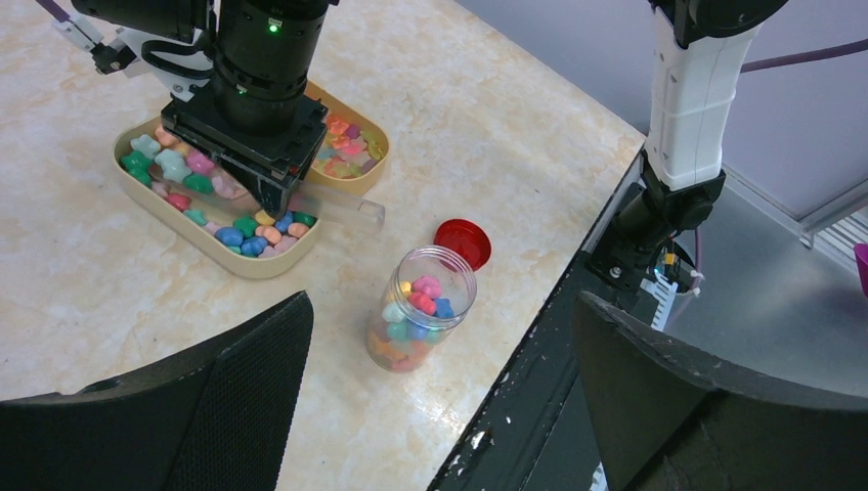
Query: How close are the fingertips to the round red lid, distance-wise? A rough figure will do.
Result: 35 cm
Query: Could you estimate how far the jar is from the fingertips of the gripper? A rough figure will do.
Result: 21 cm
